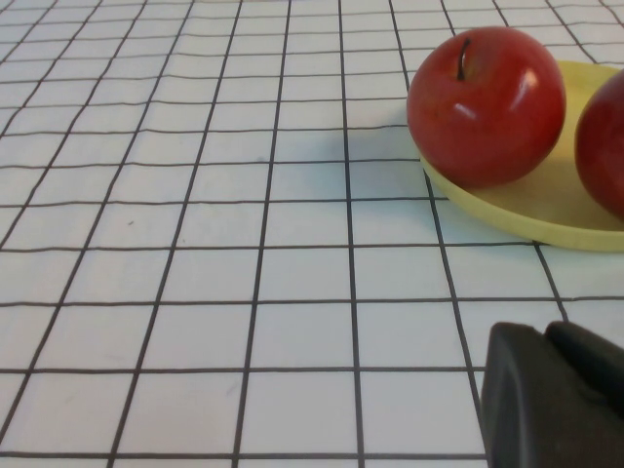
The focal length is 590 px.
the spot at (221, 140) depth value (millimetres) = 402
line length the spot at (317, 233) to the spot at (441, 138) (millimetres) = 83
the spot at (317, 233) range from camera (millimetres) = 326
the spot at (85, 115) depth from viewpoint (millimetres) = 435
the spot at (441, 138) camera depth (millimetres) = 308
depth reading for the spot at (221, 300) (millimetres) = 294
viewer distance to the spot at (480, 45) (millimetres) = 299
the spot at (145, 253) camera distance (millimetres) = 323
